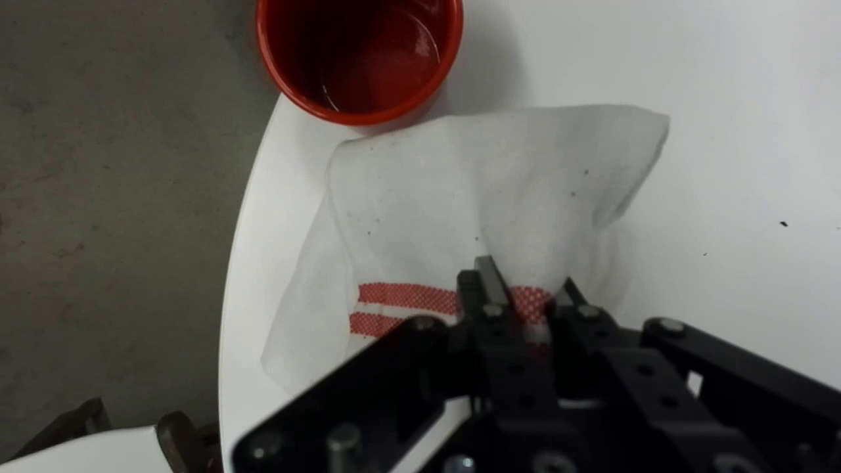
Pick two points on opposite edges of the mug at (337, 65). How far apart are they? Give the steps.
Actual span ≈ 8.4 cm
Endpoints: (265, 65), (453, 65)
Span in the image = 453 - 265 = 188 px
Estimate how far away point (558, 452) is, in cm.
7.4
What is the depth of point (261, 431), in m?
0.085
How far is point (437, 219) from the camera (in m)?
0.177
